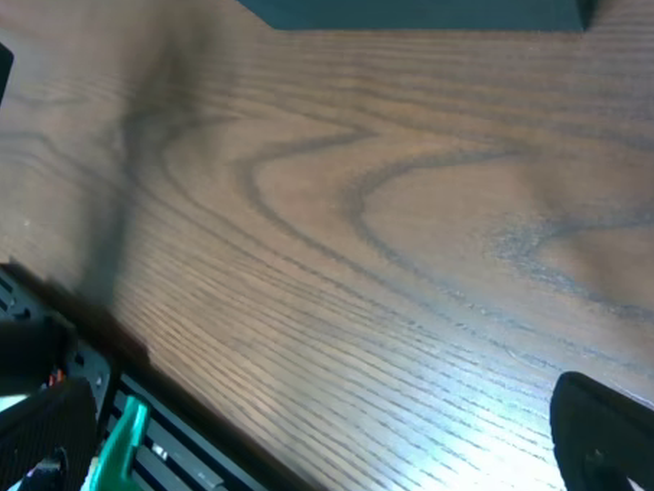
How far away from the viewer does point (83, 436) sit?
0.09m

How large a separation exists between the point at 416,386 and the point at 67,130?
1.547 feet

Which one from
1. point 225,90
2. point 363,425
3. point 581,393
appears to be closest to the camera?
point 581,393

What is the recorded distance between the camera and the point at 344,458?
255mm

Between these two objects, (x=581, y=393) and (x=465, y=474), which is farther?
(x=465, y=474)

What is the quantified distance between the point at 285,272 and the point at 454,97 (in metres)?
0.14

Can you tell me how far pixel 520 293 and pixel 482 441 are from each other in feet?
0.23

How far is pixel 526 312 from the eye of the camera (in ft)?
0.70

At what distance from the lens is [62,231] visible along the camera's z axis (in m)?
0.48

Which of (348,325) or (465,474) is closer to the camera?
(465,474)

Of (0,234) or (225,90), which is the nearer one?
(225,90)

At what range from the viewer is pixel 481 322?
22.3 cm

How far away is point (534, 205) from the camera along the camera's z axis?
217 millimetres

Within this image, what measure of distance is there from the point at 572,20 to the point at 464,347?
15.6cm

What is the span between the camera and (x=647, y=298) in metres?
0.19

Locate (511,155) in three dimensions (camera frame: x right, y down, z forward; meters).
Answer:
(0.089, -0.043, 0.226)

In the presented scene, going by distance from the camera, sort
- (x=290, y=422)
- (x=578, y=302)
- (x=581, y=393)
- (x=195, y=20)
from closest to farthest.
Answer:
(x=581, y=393) < (x=578, y=302) < (x=290, y=422) < (x=195, y=20)

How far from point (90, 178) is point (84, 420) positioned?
428 mm

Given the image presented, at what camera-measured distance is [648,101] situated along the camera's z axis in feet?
0.64

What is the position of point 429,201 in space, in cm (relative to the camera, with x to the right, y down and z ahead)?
(5.4, -2.3, 24.7)

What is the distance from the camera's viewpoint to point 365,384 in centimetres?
25.4

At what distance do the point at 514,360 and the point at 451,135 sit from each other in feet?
0.38

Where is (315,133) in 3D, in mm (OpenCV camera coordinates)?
(-7, -72, 299)
